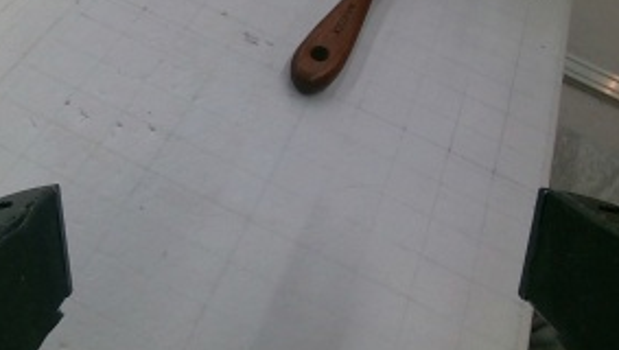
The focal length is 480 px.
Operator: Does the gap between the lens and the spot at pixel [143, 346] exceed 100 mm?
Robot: Yes.
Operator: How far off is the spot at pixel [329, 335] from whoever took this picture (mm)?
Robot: Roughly 181 mm from the viewpoint.
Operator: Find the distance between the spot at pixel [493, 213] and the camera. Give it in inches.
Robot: It's roughly 9.0 in from the lens.
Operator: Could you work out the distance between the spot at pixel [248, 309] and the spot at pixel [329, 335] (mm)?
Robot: About 32 mm apart.
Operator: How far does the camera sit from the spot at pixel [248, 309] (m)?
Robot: 0.177 m, roughly.
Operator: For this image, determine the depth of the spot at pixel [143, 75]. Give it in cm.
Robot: Somewhere near 21.4 cm.
